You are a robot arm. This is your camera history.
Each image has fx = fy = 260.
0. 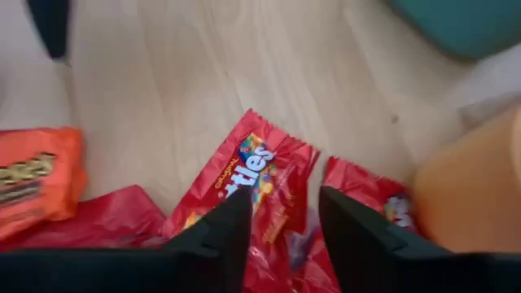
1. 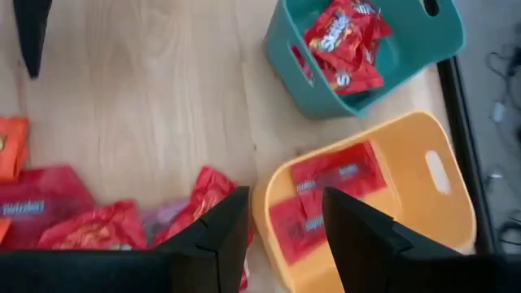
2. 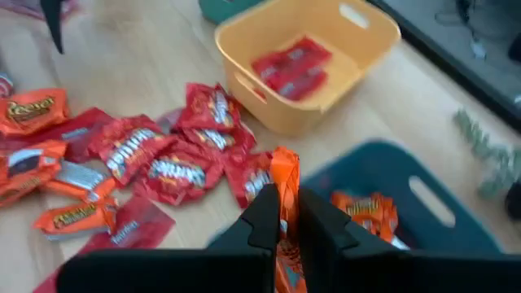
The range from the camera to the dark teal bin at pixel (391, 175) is 25.3 centimetres.
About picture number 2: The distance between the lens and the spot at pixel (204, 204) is 26.9 centimetres.
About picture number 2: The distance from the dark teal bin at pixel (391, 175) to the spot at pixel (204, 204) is 18.6 centimetres.
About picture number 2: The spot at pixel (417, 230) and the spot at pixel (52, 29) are 43.5 centimetres apart.
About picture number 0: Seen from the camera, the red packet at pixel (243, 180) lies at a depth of 14.1 centimetres.
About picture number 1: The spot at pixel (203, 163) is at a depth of 25.3 centimetres.
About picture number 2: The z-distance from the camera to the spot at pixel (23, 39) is 35.6 centimetres.
